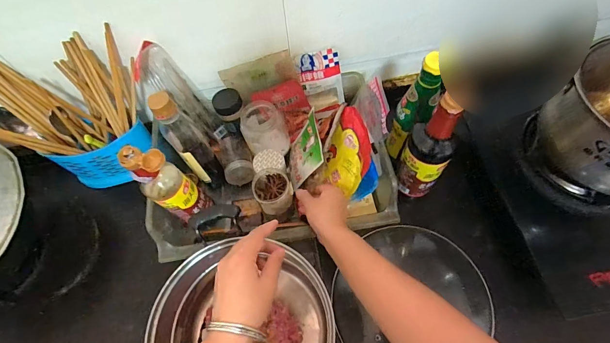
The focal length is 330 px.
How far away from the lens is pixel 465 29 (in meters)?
0.628

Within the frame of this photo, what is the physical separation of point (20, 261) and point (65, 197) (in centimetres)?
13.4

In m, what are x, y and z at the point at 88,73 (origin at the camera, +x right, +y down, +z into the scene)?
(-0.355, -0.161, 0.544)

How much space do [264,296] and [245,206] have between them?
315mm

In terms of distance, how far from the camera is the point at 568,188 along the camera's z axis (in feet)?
1.787

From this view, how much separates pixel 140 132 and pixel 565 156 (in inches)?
27.42

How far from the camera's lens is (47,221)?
642 millimetres

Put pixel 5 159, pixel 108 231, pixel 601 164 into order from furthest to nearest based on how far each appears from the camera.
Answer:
pixel 108 231 > pixel 5 159 > pixel 601 164

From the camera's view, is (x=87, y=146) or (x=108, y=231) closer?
(x=87, y=146)

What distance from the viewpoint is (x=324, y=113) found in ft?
2.374

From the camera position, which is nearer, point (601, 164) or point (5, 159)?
point (601, 164)

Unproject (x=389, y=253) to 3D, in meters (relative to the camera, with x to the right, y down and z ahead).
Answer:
(0.169, 0.165, 0.669)

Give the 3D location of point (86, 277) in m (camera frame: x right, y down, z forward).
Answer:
(-0.416, 0.202, 0.631)

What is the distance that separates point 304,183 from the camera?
0.594 m

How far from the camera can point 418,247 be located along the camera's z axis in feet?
2.210

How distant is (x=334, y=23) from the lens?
0.617 meters

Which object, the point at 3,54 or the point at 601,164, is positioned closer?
the point at 601,164

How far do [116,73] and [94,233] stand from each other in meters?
0.326

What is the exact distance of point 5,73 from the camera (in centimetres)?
52.5

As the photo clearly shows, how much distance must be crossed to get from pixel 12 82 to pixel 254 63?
39.0 cm

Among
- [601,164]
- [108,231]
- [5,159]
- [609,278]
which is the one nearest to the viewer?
[601,164]

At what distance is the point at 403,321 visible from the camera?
0.364 m

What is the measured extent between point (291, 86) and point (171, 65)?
8.69 inches
